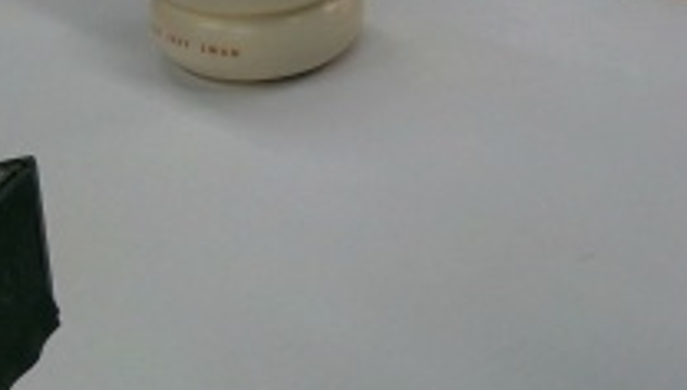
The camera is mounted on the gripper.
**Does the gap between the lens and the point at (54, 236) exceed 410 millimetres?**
Nope.

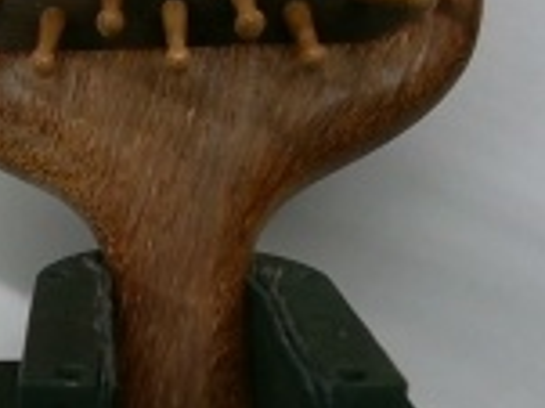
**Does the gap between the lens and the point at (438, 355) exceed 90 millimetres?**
Yep.

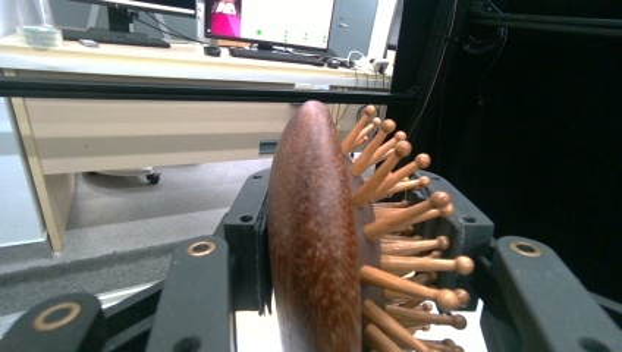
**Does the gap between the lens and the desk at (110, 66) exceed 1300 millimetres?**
Nope.

